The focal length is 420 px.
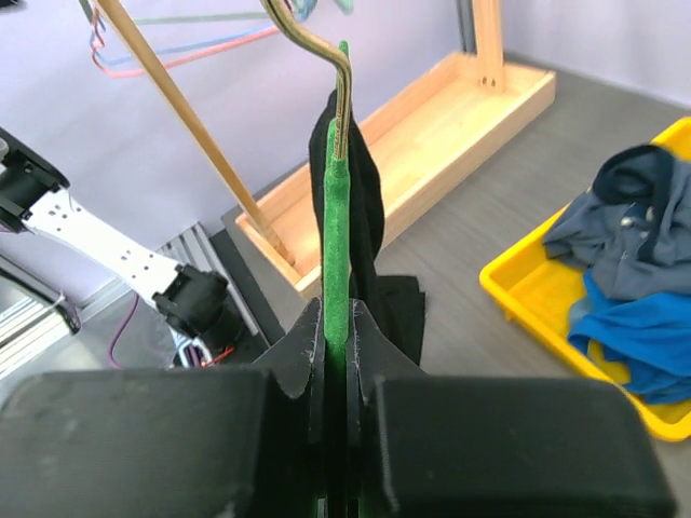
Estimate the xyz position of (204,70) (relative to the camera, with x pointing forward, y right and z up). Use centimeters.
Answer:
(71.4, -24.3, 32.0)

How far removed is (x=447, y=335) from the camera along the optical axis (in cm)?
54.5

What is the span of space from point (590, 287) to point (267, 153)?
637 mm

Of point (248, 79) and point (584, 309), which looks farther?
point (248, 79)

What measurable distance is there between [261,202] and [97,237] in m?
0.300

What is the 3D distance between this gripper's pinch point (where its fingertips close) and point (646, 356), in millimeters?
380

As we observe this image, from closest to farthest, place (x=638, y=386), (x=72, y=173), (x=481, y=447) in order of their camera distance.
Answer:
1. (x=481, y=447)
2. (x=638, y=386)
3. (x=72, y=173)

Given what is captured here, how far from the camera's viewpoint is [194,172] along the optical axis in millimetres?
808

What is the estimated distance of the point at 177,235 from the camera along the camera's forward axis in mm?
869

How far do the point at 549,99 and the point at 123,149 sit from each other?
2.441 ft

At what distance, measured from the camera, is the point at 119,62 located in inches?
23.82

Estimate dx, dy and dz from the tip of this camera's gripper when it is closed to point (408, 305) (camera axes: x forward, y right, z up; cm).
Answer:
(43.7, 8.8, -4.8)

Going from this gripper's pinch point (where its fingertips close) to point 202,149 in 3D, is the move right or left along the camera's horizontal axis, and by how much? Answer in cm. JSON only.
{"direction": "left", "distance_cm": 17.5}

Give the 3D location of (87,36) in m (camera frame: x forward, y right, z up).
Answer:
(0.605, -0.375, 0.322)

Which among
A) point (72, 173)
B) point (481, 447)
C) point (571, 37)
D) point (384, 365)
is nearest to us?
point (481, 447)

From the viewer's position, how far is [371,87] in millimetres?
904

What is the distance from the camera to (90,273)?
810mm

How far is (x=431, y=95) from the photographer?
2.846ft

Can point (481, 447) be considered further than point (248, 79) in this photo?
No

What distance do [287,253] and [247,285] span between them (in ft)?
0.332

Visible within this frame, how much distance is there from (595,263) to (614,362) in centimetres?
10.8

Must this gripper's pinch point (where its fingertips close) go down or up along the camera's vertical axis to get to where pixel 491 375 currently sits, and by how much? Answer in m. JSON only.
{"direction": "down", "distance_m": 0.119}

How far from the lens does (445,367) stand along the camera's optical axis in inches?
20.48

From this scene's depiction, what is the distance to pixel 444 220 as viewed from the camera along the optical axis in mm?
666

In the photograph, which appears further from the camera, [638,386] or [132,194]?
[132,194]

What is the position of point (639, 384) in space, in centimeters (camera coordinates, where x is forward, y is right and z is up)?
(41.0, 28.7, -12.4)

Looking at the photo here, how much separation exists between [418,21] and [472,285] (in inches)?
23.82
